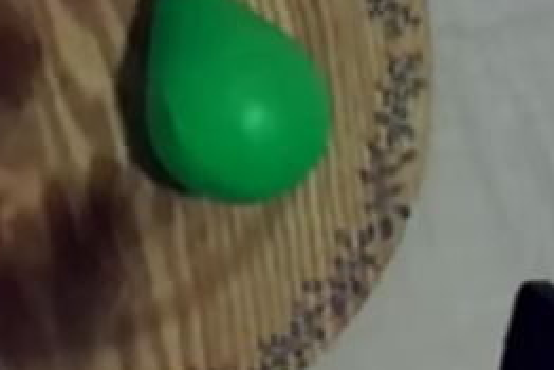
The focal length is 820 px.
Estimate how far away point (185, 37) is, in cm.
28.8
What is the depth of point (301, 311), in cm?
33.9
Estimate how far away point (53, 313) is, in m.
0.314
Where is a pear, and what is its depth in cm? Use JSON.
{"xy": [239, 94], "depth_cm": 27.8}
